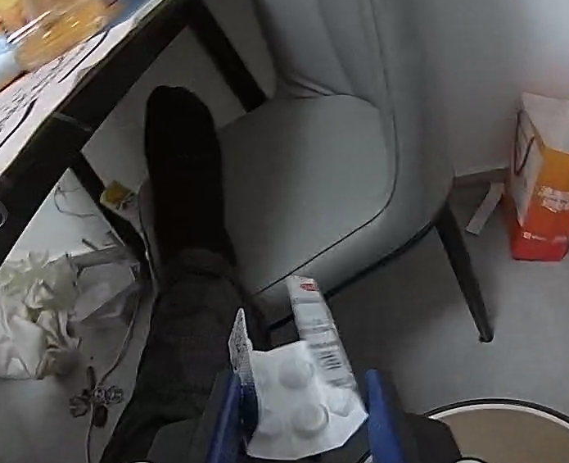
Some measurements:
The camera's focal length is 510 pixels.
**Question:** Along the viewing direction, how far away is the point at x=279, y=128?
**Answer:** In camera coordinates, the point at x=279, y=128 has a depth of 79.8 centimetres.

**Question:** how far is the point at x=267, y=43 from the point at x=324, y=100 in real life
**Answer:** The direct distance between the point at x=324, y=100 and the point at x=267, y=43 works out to 15.5 centimetres.

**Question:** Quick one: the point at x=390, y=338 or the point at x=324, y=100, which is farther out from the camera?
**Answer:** From the camera's viewpoint, the farther of the point at x=324, y=100 and the point at x=390, y=338 is the point at x=390, y=338.

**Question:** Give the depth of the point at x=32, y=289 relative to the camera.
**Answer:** The camera sees the point at x=32, y=289 at a depth of 139.7 centimetres.

